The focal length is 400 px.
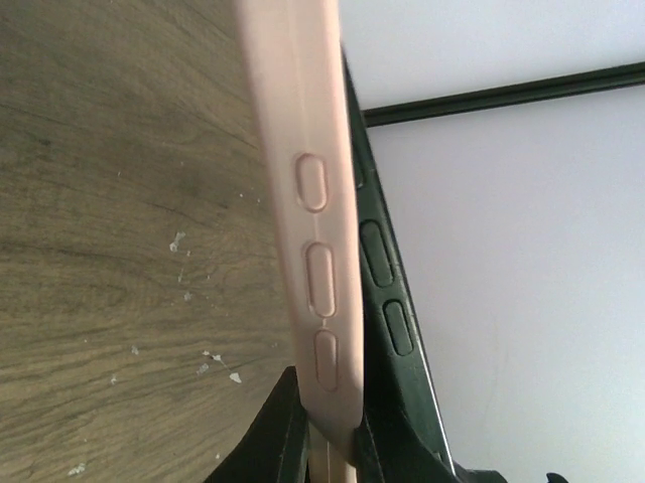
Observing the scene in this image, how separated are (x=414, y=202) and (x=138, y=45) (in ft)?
2.003

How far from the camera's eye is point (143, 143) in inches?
11.57

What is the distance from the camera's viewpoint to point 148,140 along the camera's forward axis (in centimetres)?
29.9

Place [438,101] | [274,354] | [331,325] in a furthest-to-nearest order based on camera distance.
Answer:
[438,101] → [274,354] → [331,325]

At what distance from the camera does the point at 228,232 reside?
38.5cm

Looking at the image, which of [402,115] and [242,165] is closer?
[242,165]

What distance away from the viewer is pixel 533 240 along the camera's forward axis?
0.720 m

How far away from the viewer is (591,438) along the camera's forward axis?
0.661 meters

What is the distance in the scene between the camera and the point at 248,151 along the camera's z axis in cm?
42.4

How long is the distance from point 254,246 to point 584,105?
0.659m

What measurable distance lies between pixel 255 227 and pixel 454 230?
476 millimetres

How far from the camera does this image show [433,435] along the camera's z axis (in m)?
0.074

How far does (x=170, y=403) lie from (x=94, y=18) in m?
0.281

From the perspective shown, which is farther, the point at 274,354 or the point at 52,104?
the point at 274,354

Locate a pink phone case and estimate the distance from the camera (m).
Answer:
[311,200], 0.054 m

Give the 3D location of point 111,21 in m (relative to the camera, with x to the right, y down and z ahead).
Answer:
(-0.150, -0.156, 0.273)

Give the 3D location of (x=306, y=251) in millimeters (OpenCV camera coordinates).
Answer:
(-3, 1, 57)

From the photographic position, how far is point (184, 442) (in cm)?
31.8
